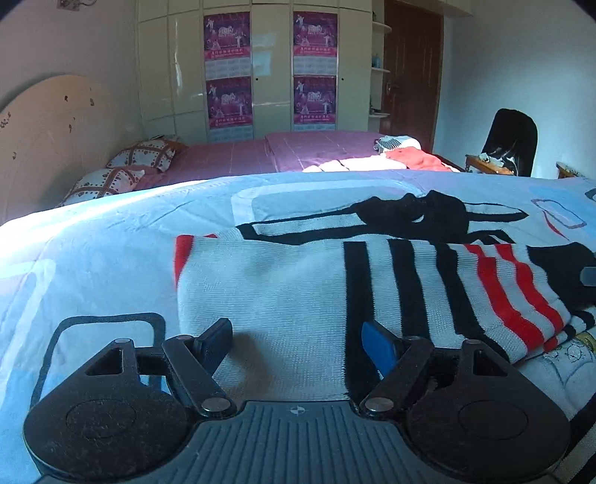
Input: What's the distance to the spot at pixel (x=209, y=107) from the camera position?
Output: 6.7 feet or so.
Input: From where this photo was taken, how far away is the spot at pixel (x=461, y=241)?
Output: Its depth is about 0.8 feet.
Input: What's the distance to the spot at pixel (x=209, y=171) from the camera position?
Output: 4.3 feet, roughly.
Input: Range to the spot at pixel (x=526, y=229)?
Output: Roughly 0.8 feet.
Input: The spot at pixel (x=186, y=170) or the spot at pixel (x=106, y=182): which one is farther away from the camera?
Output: the spot at pixel (x=186, y=170)
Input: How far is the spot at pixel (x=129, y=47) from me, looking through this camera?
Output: Its depth is about 4.6 feet.
